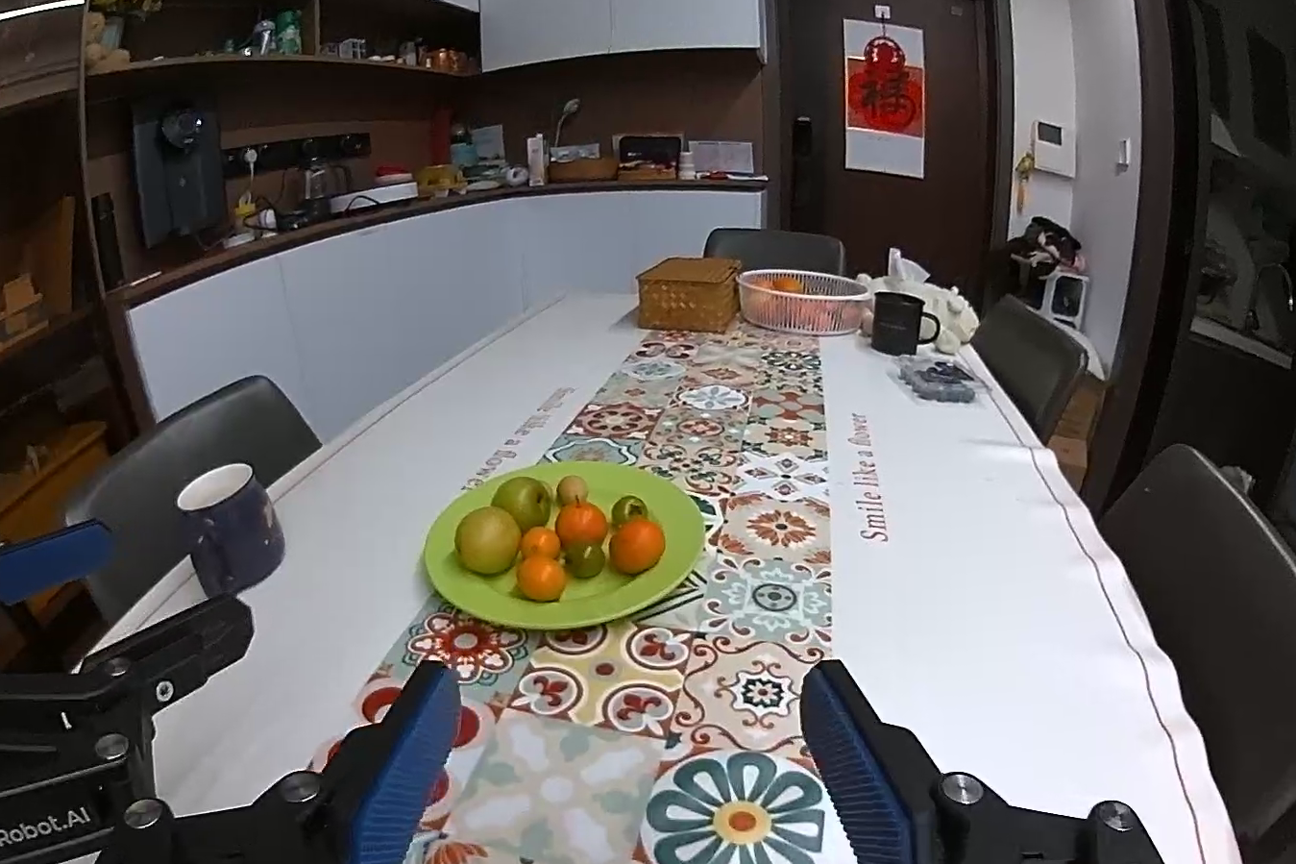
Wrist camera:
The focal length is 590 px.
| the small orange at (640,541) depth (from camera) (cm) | 41.9 |
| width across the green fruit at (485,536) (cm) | 4.8 |
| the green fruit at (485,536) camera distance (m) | 0.420 |
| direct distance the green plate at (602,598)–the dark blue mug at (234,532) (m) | 0.311 |
